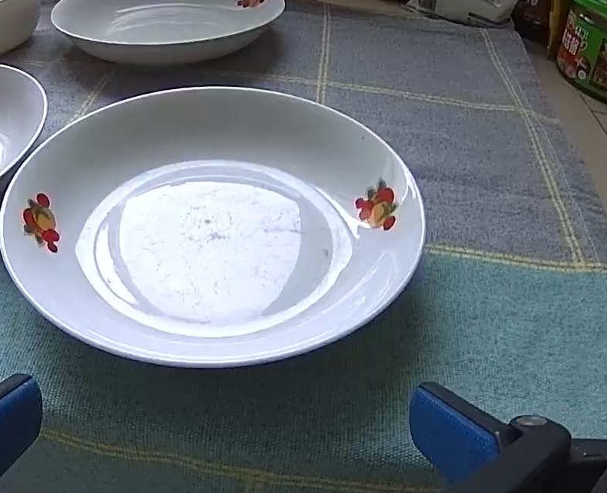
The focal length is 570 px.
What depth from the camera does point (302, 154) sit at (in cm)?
28.8

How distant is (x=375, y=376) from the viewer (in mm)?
212

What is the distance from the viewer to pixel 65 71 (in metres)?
0.371

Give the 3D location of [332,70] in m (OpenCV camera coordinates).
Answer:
(0.022, -0.125, 0.397)

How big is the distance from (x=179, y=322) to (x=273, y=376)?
0.042 m

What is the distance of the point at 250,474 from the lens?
0.610 feet

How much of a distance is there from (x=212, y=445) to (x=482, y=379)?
107 millimetres

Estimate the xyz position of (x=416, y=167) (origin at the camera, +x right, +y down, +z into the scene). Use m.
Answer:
(0.063, -0.044, 0.316)

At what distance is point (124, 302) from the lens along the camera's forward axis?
21.9cm

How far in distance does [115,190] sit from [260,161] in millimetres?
74

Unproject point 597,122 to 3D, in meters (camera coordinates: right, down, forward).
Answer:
(0.229, -0.094, 0.394)

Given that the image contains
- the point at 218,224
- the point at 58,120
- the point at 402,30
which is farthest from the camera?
the point at 402,30

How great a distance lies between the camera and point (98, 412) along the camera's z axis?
7.41 inches

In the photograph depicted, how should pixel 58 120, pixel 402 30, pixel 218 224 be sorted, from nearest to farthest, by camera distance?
1. pixel 218 224
2. pixel 58 120
3. pixel 402 30

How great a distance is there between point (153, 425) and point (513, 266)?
17.9 cm

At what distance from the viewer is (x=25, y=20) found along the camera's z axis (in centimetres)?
38.0

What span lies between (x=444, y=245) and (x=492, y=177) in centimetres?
7.5

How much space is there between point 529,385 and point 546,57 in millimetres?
370

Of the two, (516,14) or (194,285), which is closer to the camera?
(194,285)

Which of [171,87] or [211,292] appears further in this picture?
[171,87]

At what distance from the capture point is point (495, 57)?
444 millimetres

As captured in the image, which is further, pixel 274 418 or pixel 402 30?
pixel 402 30

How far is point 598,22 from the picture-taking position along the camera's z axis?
38.9 centimetres
